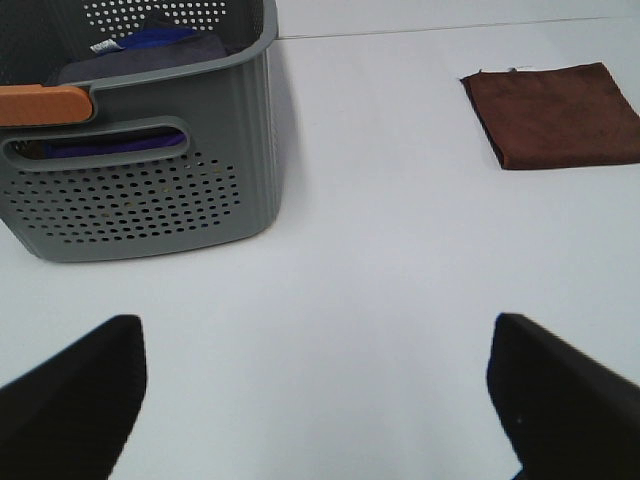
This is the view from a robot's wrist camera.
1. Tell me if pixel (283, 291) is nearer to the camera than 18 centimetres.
No.
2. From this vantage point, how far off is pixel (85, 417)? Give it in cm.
9 centimetres.
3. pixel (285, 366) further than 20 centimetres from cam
Yes.
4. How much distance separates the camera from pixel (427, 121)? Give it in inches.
21 inches.
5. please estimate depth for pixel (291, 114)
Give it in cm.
55 centimetres.
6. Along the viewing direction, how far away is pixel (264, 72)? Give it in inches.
13 inches.
